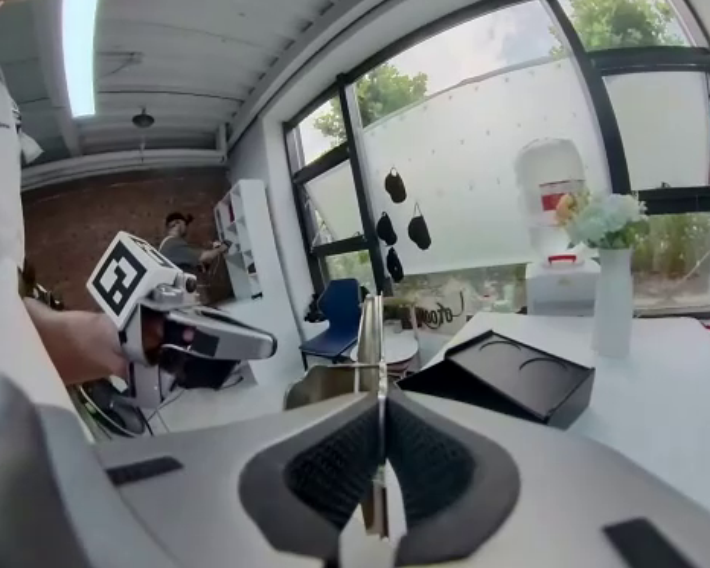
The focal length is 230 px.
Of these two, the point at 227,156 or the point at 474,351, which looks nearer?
the point at 474,351

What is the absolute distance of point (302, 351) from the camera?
5.370 feet

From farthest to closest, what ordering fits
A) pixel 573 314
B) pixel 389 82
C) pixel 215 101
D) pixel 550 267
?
1. pixel 215 101
2. pixel 389 82
3. pixel 550 267
4. pixel 573 314

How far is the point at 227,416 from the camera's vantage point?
5.343ft

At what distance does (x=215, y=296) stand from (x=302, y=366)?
1.514 metres

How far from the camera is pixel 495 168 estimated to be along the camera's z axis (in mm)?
1169

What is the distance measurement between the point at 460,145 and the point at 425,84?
0.567m

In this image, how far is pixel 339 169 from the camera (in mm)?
2046

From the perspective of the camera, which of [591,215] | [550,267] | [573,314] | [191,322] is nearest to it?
[191,322]

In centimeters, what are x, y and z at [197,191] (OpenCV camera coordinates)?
(-208.8, -118.7, 261.6)

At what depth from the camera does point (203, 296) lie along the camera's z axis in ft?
8.863

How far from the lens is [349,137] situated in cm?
174.3

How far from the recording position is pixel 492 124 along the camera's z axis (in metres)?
1.093

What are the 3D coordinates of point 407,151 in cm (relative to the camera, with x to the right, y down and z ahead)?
(37.5, -99.0, 152.7)

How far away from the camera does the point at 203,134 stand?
2.431 m

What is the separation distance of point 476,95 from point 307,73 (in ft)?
4.592

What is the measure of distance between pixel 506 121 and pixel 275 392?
267.7cm

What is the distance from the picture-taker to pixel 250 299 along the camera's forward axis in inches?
85.04

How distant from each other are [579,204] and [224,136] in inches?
136.34

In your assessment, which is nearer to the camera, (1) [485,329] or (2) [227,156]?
(1) [485,329]

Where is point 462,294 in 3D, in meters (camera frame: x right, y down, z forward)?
(0.717, 0.075, 1.432)

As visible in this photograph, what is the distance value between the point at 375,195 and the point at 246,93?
1.918 metres

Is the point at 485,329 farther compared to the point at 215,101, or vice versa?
the point at 215,101
